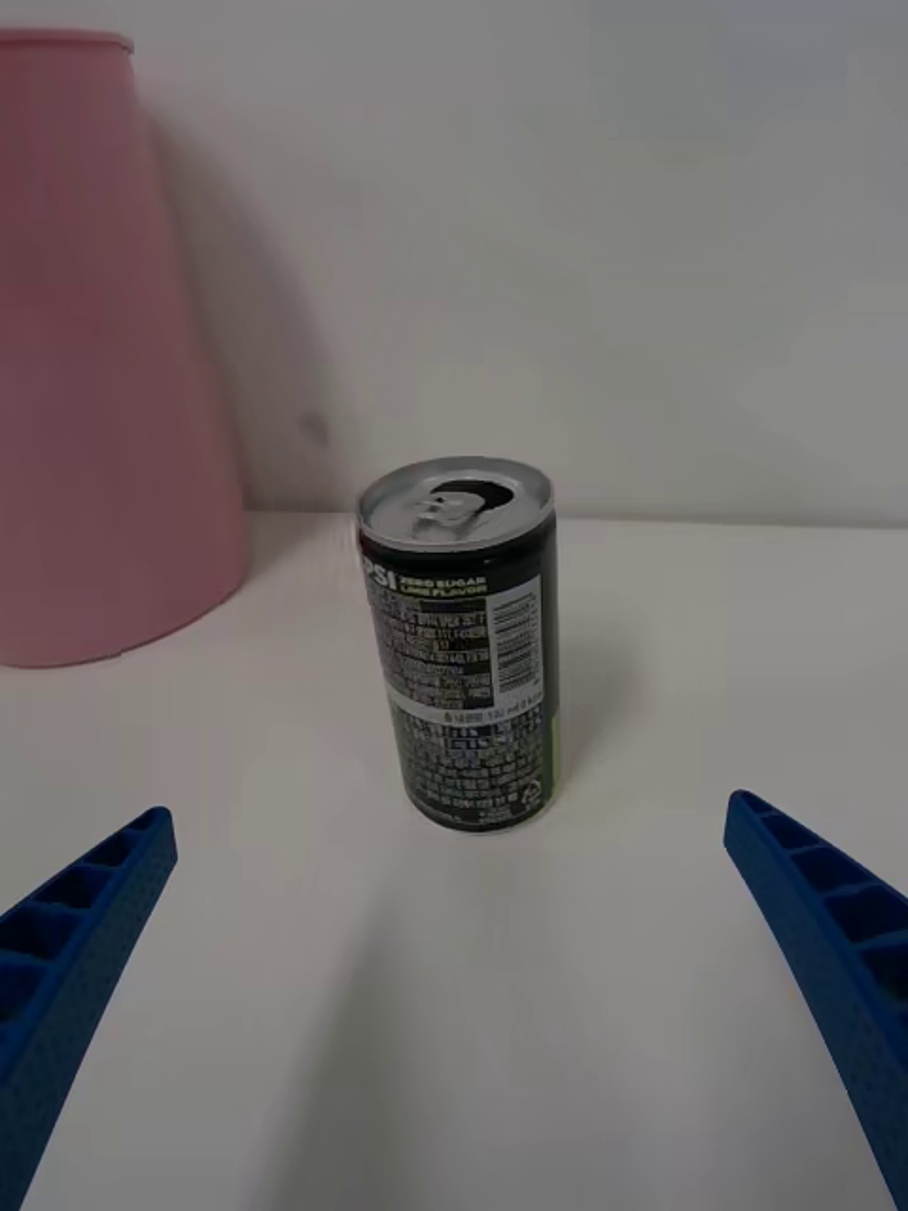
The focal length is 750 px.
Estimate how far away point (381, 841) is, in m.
0.232
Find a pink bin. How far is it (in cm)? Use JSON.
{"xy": [103, 351], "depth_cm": 28.0}
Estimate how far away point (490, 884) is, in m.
0.215
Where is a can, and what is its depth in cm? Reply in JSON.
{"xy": [456, 648], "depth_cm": 19.1}
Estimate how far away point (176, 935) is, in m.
0.211
